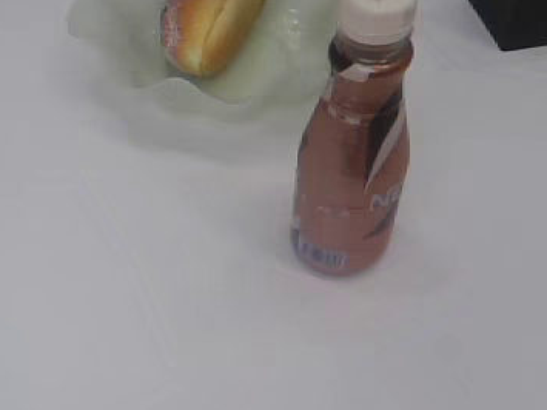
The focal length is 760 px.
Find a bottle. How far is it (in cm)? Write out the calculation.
Pixel: (353, 156)
Opposite edges: (313, 112), (405, 131)
Span in the image = sqrt((405 - 313)^2 + (131 - 112)^2) = 94 px
Real span ≈ 4.4 cm
Depth = focal length * real span / span in the image = 760 * 4.4 / 94 = 35.6 cm
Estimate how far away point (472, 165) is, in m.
0.47
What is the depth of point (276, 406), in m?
0.39
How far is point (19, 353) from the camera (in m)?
0.41
